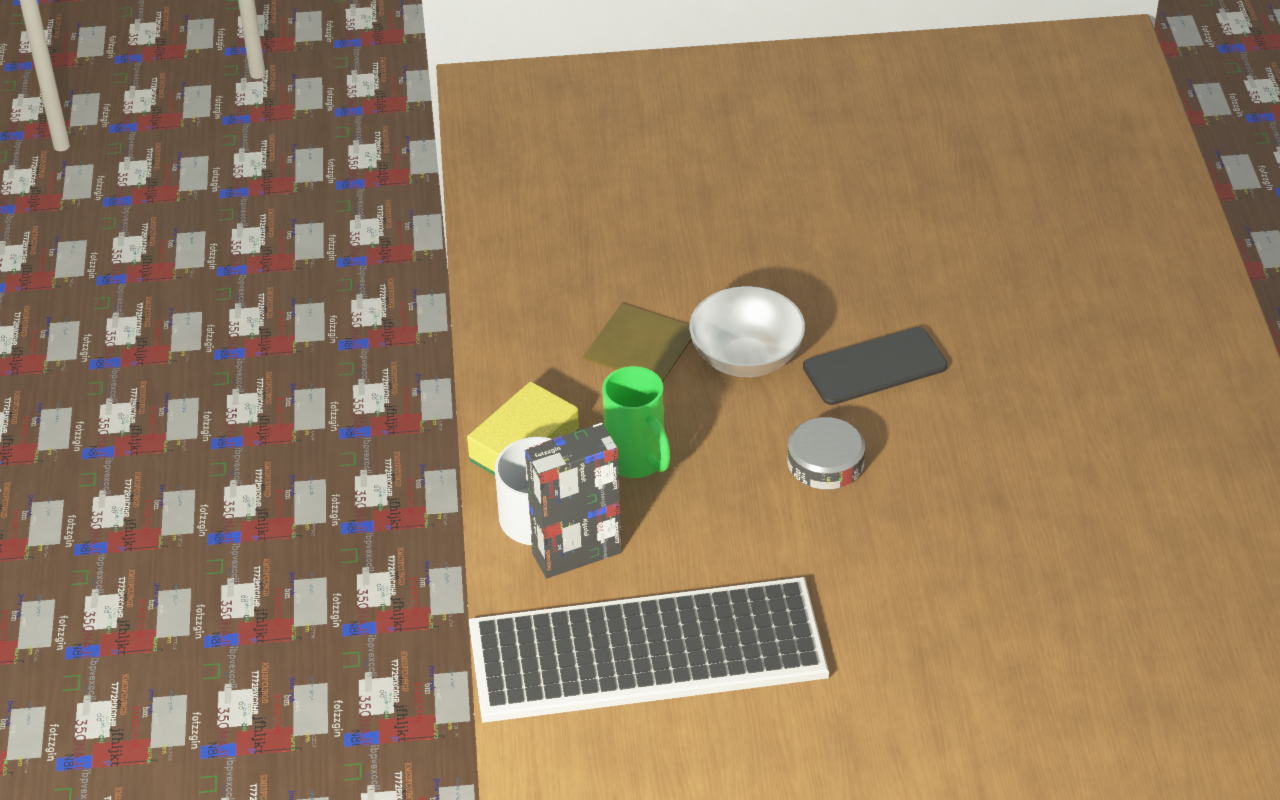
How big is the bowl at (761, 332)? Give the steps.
Actual size ~ 13.0 cm
Edge pixels: (690, 332), (803, 332)
Apparent size = 803 - 690 = 113 px
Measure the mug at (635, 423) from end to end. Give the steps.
Actual size ~ 12.2 cm
Edge pixels: (629, 367), (641, 476)
Apparent size = sqrt((641 - 629)**2 + (476 - 367)**2) = 110 px
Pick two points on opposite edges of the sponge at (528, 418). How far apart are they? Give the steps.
Actual size ~ 12.3 cm
Edge pixels: (469, 451), (564, 400)
Apparent size = sqrt((564 - 469)**2 + (451 - 400)**2) = 108 px
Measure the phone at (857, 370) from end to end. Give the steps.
Actual size ~ 15.5 cm
Edge pixels: (813, 384), (936, 347)
Apparent size = sqrt((936 - 813)**2 + (384 - 347)**2) = 128 px
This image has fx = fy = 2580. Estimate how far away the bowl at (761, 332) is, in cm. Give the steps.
Distance = focal length * actual size / apparent size = 2580 * 13.0 / 113 = 296.8 cm
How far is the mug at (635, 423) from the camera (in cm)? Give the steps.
Distance = focal length * actual size / apparent size = 2580 * 12.2 / 110 = 286.1 cm
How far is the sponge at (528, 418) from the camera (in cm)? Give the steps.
Distance = focal length * actual size / apparent size = 2580 * 12.3 / 108 = 293.8 cm
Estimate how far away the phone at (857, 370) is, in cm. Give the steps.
Distance = focal length * actual size / apparent size = 2580 * 15.5 / 128 = 312.4 cm
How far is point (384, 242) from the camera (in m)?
4.340
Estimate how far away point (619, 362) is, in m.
2.979
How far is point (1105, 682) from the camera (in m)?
2.642
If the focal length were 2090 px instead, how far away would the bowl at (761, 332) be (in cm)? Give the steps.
Distance = focal length * actual size / apparent size = 2090 * 13.0 / 113 = 240.4 cm
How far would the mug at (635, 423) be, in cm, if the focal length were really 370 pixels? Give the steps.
Distance = focal length * actual size / apparent size = 370 * 12.2 / 110 = 41.0 cm
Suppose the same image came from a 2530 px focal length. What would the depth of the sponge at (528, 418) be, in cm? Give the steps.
Distance = focal length * actual size / apparent size = 2530 * 12.3 / 108 = 288.1 cm
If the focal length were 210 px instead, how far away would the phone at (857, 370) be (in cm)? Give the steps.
Distance = focal length * actual size / apparent size = 210 * 15.5 / 128 = 25.4 cm
